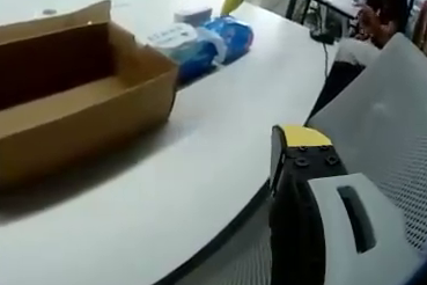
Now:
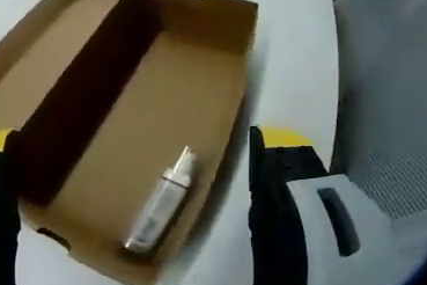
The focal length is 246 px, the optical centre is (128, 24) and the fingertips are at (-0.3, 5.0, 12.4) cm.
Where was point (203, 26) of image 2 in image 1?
[137, 78]
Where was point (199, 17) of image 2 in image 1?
[138, 70]
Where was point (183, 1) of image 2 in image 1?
[129, 49]
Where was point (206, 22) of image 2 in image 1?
[140, 75]
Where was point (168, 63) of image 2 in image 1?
[98, 95]
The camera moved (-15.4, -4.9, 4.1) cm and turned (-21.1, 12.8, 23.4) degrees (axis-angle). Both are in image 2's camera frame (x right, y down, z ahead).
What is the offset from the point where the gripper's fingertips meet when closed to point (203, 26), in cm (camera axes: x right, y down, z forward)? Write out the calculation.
Match in image 1: (137, 78)
Lens distortion: small
With the camera's turn undone = (137, 78) rotated by (21.1, -12.8, -23.4) degrees = (85, -8)
Shift in x = 85 - 203 = -118 px
Pixels from centre = 85 - 128 = -43 px
Depth = (focal length * move right - pixels from centre * move ahead) / shift = (246 * (-15.4) - (-43) * 4.1) / (-118) = (-3788.4 - (-176.3)) / (-118) = -3612.1 / (-118) = 30.6 cm
Right of the camera ~ 9.6 cm
Down from the camera ~ 0.2 cm
From the fingertips = (right, down, depth) - fingertips = (9.6, 0.2, 30.6) - (-0.3, 5.0, 12.4) = (9.9, -4.8, 18.2) cm
Between the fingers? no
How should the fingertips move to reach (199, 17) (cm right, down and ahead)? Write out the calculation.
Match in image 1: (138, 70)
Lens distortion: small
With the camera's turn undone = (138, 70) rotated by (21.1, -12.8, -23.4) degrees = (83, -16)
Shift in x = 83 - 199 = -116 px
Pixels from centre = 83 - 128 = -45 px
Depth = (focal length * move right - pixels from centre * move ahead) / shift = (246 * (-15.4) - (-45) * 4.1) / (-116) = (-3788.4 - (-184.5)) / (-116) = -3603.9 / (-116) = 31.1 cm
Right of the camera ~ 9.3 cm
Down from the camera ~ -0.8 cm
From the fingertips = (right, down, depth) - fingertips = (9.3, -0.8, 31.1) - (-0.3, 5.0, 12.4) = (9.6, -5.8, 18.7) cm
Between the fingers? no
